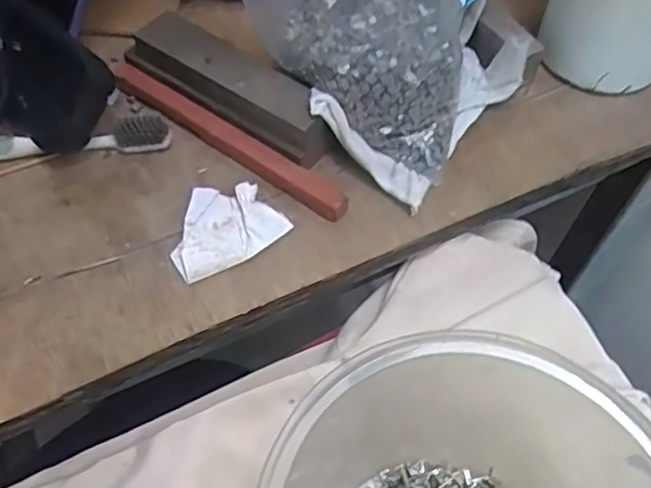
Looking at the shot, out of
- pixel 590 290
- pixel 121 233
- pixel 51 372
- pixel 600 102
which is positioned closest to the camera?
pixel 51 372

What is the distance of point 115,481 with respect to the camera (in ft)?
0.896

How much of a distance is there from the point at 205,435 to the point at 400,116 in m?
0.168

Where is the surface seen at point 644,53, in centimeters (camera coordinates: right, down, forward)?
(16.6, -9.9, 34.5)

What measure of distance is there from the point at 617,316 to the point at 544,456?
0.933 feet

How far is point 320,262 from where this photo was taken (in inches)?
11.92

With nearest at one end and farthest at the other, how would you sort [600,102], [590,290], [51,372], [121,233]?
[51,372], [121,233], [600,102], [590,290]

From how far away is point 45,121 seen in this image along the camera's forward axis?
31.9 centimetres

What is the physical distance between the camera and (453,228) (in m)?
0.320

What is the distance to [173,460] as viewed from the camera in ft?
0.892

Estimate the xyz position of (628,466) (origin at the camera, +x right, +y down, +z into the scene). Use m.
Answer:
(0.130, 0.096, 0.285)

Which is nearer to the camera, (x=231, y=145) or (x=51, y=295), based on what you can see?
(x=51, y=295)

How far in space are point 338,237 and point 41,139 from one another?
0.151 m

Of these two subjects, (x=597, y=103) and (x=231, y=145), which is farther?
(x=597, y=103)

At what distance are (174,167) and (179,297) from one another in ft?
0.251

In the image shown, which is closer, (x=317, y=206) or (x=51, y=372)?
(x=51, y=372)

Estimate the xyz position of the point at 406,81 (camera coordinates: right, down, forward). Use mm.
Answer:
(37, -74, 303)

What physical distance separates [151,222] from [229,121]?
0.066 m

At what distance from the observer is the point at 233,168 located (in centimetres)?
32.6

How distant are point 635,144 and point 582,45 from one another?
0.192 ft

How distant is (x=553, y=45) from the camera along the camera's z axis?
0.362 metres

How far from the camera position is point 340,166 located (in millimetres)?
332

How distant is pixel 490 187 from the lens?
32.7 centimetres
